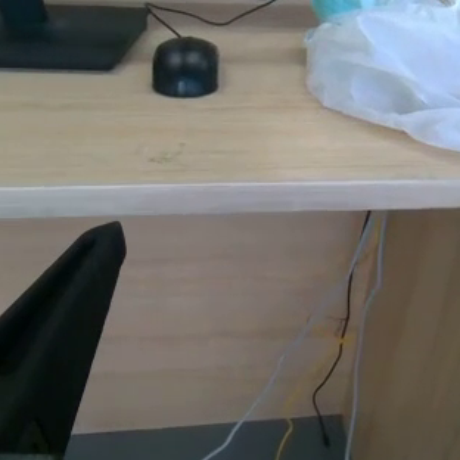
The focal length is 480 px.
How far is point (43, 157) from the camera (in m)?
0.284
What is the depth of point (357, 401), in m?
1.047
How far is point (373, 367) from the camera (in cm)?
93.1
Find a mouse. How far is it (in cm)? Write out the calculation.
Location: (186, 55)
Endpoints: (154, 65), (218, 69)
Size in the image = sqrt((218 - 154)**2 + (69 - 65)**2) = 64 px
Physical size ~ 4.8 cm
Depth = focal length * physical size / size in the image = 480 * 4.8 / 64 = 36.0 cm
